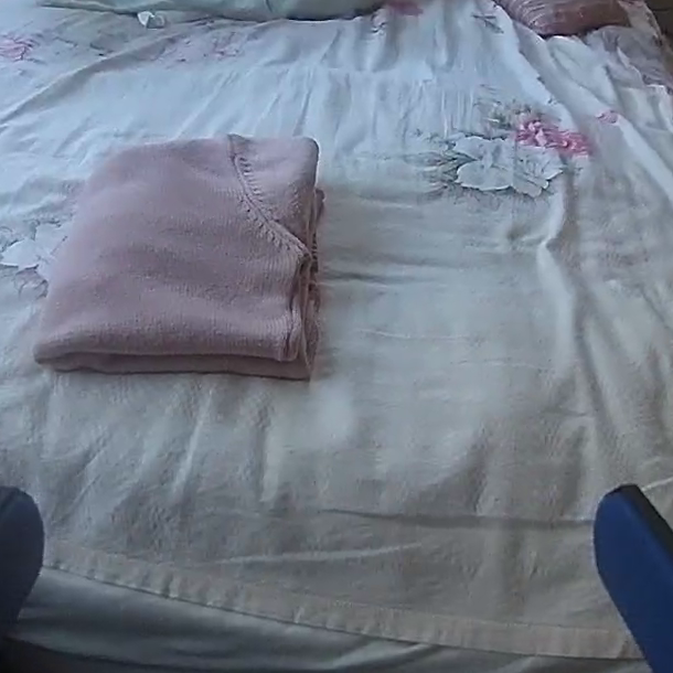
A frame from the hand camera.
Q: Quick one: depth of the pink sweater at pixel <183, 265>, in centimetres? Digits only.
A: 53.1
Q: Find the flowered white bedspread and give the pixel.
A: <537, 360>
